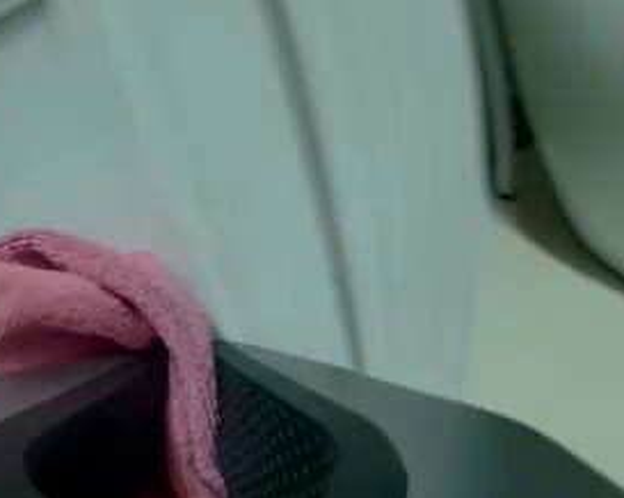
The camera is separated from the spot at pixel (83, 387) by 0.071 metres.
The range from the camera to the spot at pixel (188, 460) is 0.103 metres.
The cloth seen at (120, 325) has a depth from the camera of 0.094 metres.
